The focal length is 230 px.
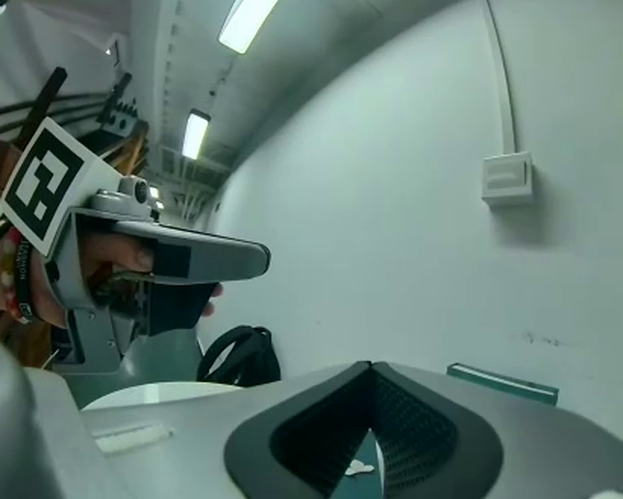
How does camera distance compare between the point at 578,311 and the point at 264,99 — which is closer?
the point at 578,311

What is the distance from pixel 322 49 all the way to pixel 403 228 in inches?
59.78

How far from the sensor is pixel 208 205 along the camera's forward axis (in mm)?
4227

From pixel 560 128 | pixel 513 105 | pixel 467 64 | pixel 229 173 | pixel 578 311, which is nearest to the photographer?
pixel 578 311

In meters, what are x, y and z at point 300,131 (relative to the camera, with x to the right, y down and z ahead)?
(-0.082, -0.659, 1.235)

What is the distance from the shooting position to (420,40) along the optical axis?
23.03 inches

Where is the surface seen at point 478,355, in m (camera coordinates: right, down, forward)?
(0.268, 0.183, 0.293)

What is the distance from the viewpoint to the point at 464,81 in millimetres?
412

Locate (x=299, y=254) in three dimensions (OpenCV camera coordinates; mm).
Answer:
(-47, 17, 891)

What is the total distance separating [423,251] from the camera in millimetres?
433

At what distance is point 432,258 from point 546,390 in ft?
0.998

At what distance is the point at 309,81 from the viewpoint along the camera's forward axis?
142.1cm

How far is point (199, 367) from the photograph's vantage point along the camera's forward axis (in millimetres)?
905

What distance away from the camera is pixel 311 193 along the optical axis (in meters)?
0.919

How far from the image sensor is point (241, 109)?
2.150 metres

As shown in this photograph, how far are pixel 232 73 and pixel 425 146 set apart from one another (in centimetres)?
192.8

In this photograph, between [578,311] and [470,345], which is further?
[470,345]

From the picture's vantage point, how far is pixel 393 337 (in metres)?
0.452

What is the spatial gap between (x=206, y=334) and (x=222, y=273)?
2.445 meters

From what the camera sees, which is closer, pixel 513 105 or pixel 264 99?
pixel 513 105

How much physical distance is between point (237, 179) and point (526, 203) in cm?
256.0

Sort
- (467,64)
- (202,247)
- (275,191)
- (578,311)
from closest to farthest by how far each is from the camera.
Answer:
(202,247)
(578,311)
(467,64)
(275,191)

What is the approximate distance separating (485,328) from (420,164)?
1.293 feet
